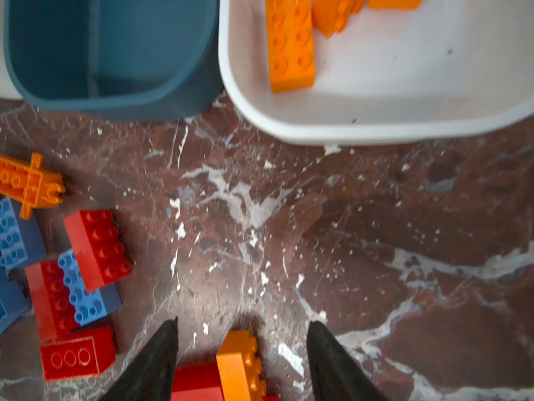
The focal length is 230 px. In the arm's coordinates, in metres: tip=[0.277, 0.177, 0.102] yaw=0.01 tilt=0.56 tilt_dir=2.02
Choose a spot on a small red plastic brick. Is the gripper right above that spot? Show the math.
Small red plastic brick: at (55, 311)
Spot straight below the gripper: (266, 271)
Offset right in the image ~ -0.183 m
Offset up in the image ~ -0.036 m
Image right, in the arm's axes = (cos(yaw), sin(yaw)) = (cos(0.01), sin(0.01)) = (1.000, 0.010)
Image up, in the arm's axes = (-sin(yaw), cos(yaw)) = (-0.010, 1.000)
Move = offset right * image right + offset up * image up = -0.183 * (1.000, 0.010) + (-0.036) * (-0.010, 1.000) = (-0.183, -0.038) m
New position = tip + move = (0.277, 0.177) + (-0.183, -0.038) = (0.094, 0.139) m
Distance to move = sqrt((-0.183)**2 + (-0.038)**2) = 0.187 m
Lined up (within 0.02 m)? 0.187 >= 0.02, so no
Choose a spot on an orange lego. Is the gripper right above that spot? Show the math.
Orange lego: at (291, 40)
Spot straight below the gripper: (266, 271)
Offset right in the image ~ 0.023 m
Offset up in the image ~ 0.158 m
Image right, in the arm's axes = (cos(yaw), sin(yaw)) = (cos(0.01), sin(0.01)) = (1.000, 0.010)
Image up, in the arm's axes = (-sin(yaw), cos(yaw)) = (-0.010, 1.000)
Move = offset right * image right + offset up * image up = 0.023 * (1.000, 0.010) + 0.158 * (-0.010, 1.000) = (0.021, 0.158) m
New position = tip + move = (0.277, 0.177) + (0.021, 0.158) = (0.298, 0.335) m
Distance to move = sqrt(0.021**2 + 0.158**2) = 0.159 m
Lined up (within 0.02 m)? 0.159 >= 0.02, so no
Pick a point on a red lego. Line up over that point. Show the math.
Red lego: at (92, 233)
Spot straight below the gripper: (266, 271)
Offset right in the image ~ -0.144 m
Offset up in the image ~ 0.029 m
Image right, in the arm's axes = (cos(yaw), sin(yaw)) = (cos(0.01), sin(0.01)) = (1.000, 0.010)
Image up, in the arm's axes = (-sin(yaw), cos(yaw)) = (-0.010, 1.000)
Move = offset right * image right + offset up * image up = -0.144 * (1.000, 0.010) + 0.029 * (-0.010, 1.000) = (-0.144, 0.028) m
New position = tip + move = (0.277, 0.177) + (-0.144, 0.028) = (0.133, 0.205) m
Distance to move = sqrt((-0.144)**2 + 0.028**2) = 0.147 m
Already lined up (within 0.02 m)? 0.147 >= 0.02, so no
